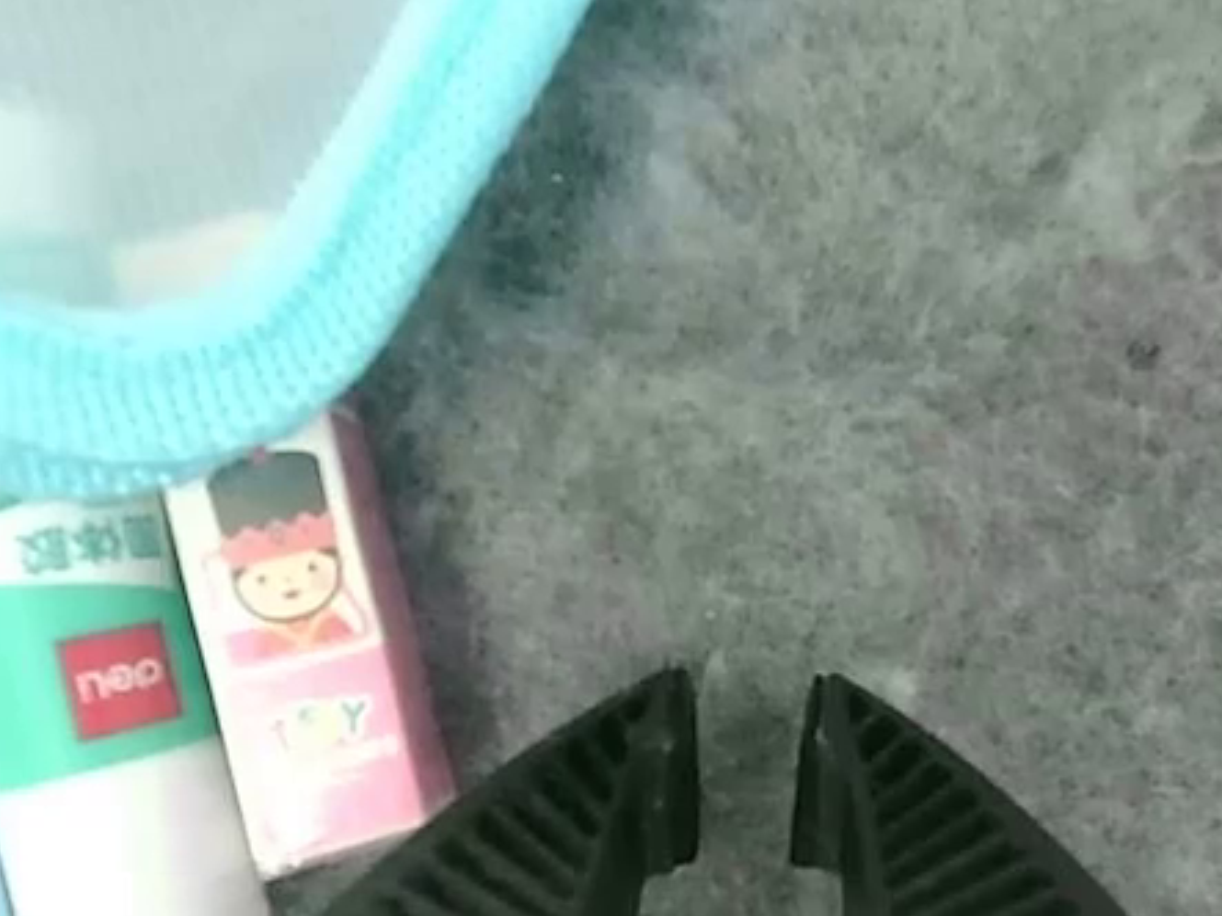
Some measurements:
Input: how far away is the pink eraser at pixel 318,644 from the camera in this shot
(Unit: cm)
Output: 12.7 centimetres, roughly.
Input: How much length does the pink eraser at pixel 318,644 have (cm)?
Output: Estimated 4.1 centimetres.
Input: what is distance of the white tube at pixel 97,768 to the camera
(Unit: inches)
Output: I'd say 4.8 inches.
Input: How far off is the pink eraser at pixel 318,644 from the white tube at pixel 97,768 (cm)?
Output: Around 2.3 centimetres.
